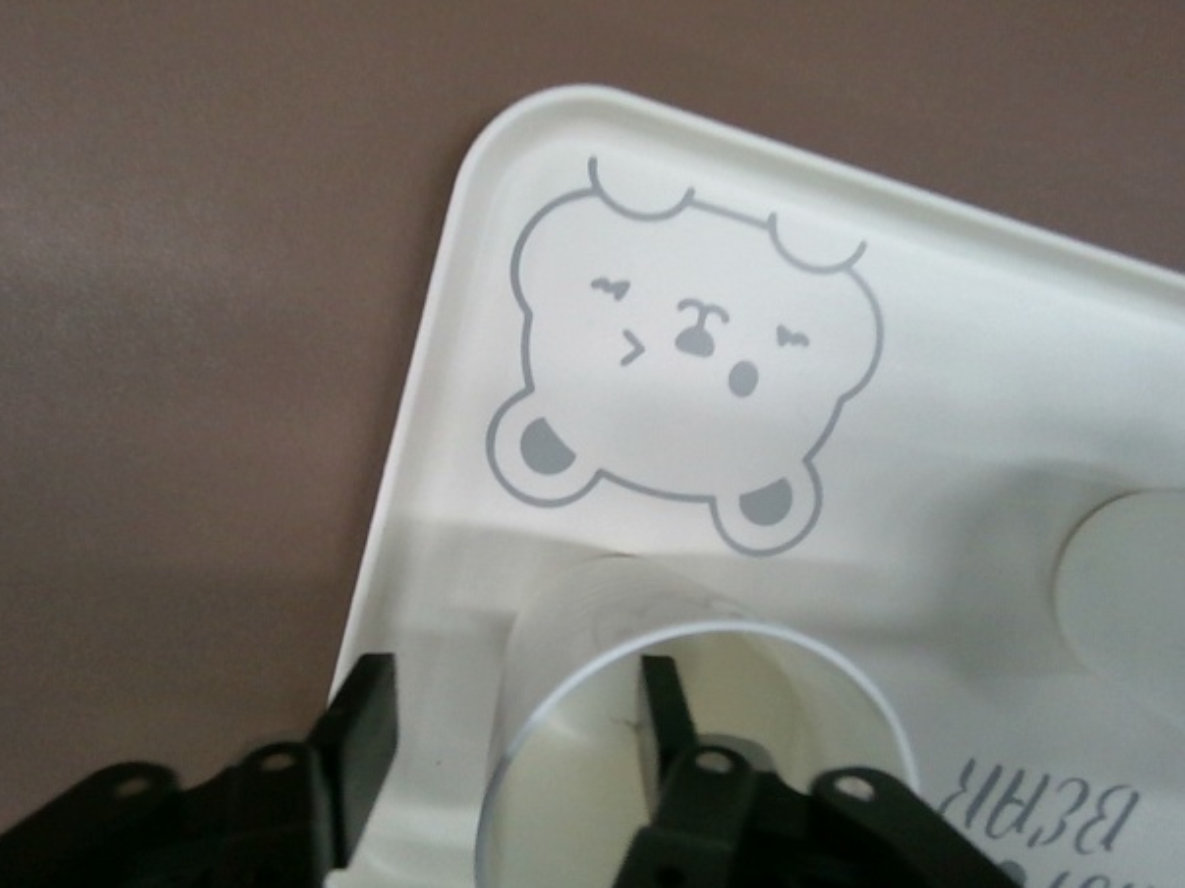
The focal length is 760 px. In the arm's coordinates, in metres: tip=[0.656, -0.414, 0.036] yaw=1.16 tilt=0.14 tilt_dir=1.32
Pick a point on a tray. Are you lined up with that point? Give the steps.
Tray: at (759, 366)
Where the gripper would land: (504, 657)
Gap right in the image ≈ 0.070 m
Gap up in the image ≈ 0.076 m
Image right, in the arm's axes = (cos(yaw), sin(yaw)) = (cos(1.16), sin(1.16)) = (0.399, 0.917)
Image up, in the arm's axes = (-sin(yaw), cos(yaw)) = (-0.917, 0.399)
Move = gap right * image right + gap up * image up = 0.070 * (0.399, 0.917) + 0.076 * (-0.917, 0.399) = (-0.042, 0.095) m
Goal = tip + move = (0.656, -0.414) + (-0.042, 0.095) = (0.614, -0.319) m
Length of the move = sqrt((-0.042)^2 + 0.095^2) = 0.104 m
Lined up (within 0.02 m)? 0.104 >= 0.02, so no
